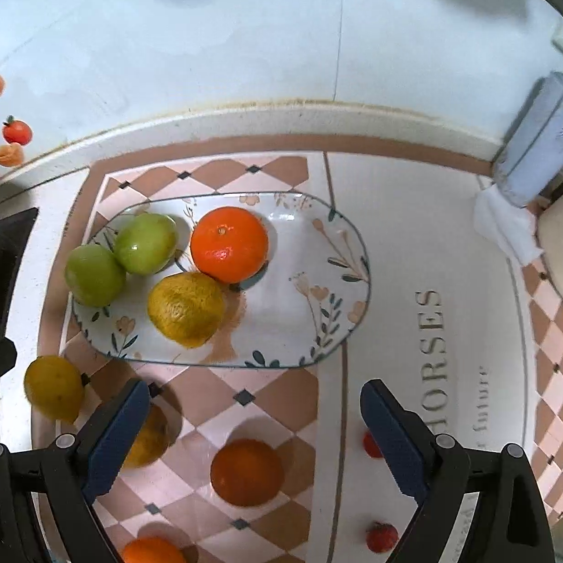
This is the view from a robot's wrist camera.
Q: The yellow-green fruit at (186, 306): how wide? In centimetres, please. Round it. Leave out the unit.
A: 5
Q: Can you tell me whether the green apple at (145, 244) or the yellow-green fruit at (186, 306) is closer to the camera?
A: yellow-green fruit
Q: What depth does the camera see the patterned plate at (287, 316) at? In centimetres, please. Round it. Leave out the unit.
A: 23
